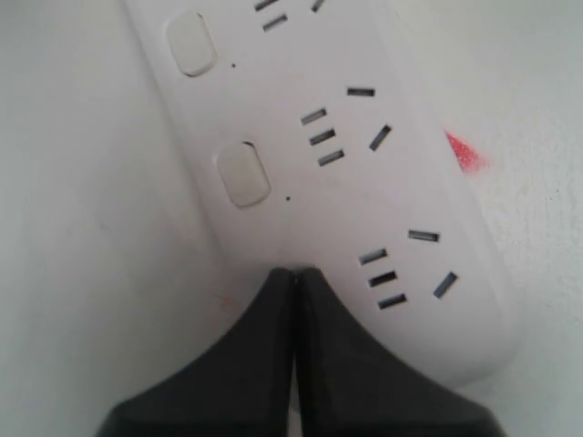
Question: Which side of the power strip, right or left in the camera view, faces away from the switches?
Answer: right

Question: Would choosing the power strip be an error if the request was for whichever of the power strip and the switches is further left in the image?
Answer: yes

